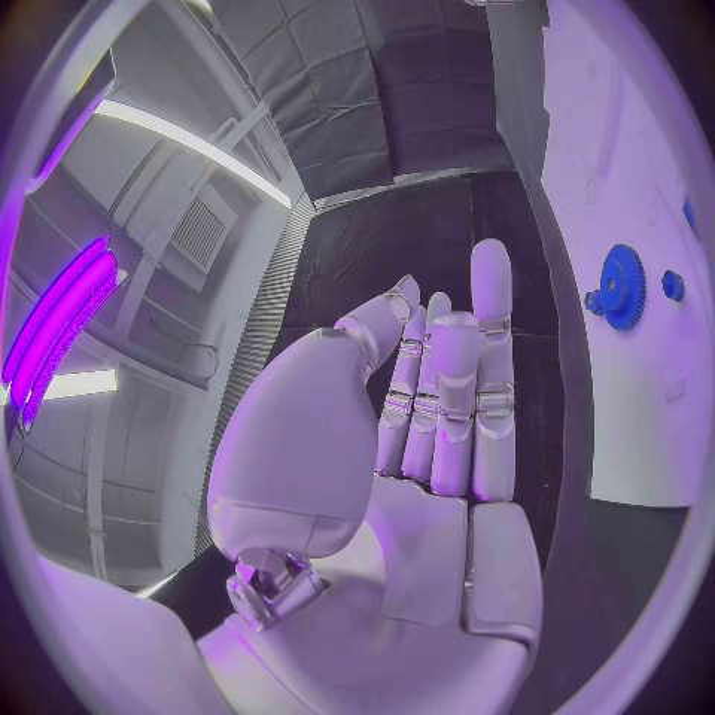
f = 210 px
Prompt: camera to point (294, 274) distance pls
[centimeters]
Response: 124.4

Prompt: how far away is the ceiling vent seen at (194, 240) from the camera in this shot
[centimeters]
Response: 133.6

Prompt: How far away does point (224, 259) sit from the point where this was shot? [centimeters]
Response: 168.8

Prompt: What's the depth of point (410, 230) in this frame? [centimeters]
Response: 93.9

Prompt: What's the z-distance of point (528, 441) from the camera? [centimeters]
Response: 57.3

